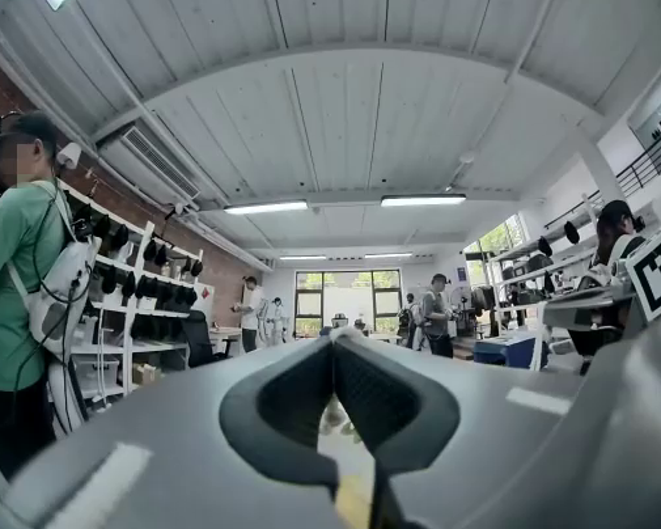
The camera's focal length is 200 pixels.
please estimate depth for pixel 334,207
3.34 metres
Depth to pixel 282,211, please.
3.45 metres
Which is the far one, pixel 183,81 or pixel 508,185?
pixel 508,185
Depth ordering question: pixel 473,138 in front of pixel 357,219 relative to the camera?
yes
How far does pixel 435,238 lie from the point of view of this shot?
4.43 metres
